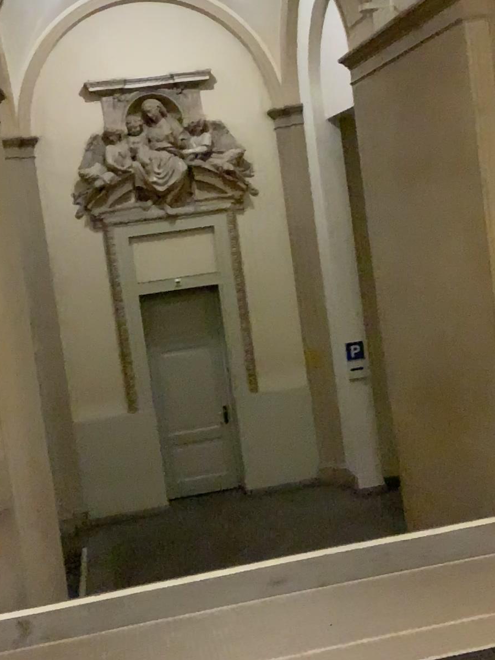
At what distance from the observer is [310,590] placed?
3.33 m

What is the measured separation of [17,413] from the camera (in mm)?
5029

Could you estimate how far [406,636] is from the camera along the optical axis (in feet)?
9.50

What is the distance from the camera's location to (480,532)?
11.9ft

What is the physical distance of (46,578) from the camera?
4838 mm

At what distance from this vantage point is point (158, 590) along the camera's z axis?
136 inches

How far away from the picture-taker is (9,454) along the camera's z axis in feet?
16.1
